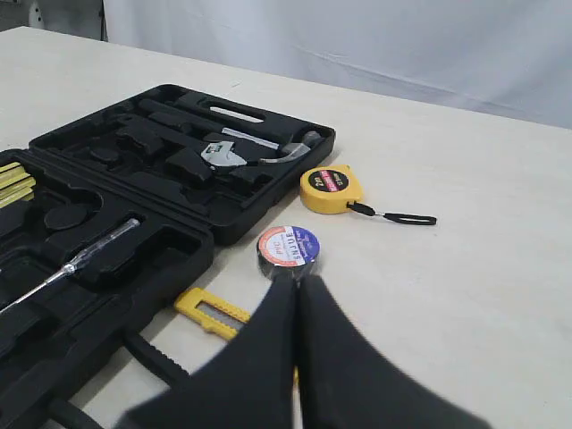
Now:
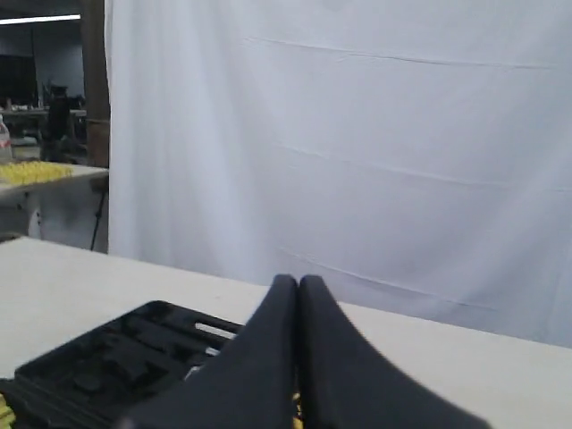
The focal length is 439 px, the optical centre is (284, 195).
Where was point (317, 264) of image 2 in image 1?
[338, 61]
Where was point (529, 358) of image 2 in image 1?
[557, 147]
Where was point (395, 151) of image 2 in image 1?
out of view
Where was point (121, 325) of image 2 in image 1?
[134, 106]
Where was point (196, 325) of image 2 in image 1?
[211, 108]
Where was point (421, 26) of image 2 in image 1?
out of view
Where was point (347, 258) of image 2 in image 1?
[371, 54]
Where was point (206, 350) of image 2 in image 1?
[223, 130]
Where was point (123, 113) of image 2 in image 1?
out of view
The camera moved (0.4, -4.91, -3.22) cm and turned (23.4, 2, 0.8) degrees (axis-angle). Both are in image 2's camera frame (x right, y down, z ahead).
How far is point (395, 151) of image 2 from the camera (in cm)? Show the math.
In image 1: out of view, so can't triangulate
Depth by eye ≈ 94.2 cm
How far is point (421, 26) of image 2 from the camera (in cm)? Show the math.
In image 1: out of view, so can't triangulate
Depth by eye ≈ 88.5 cm
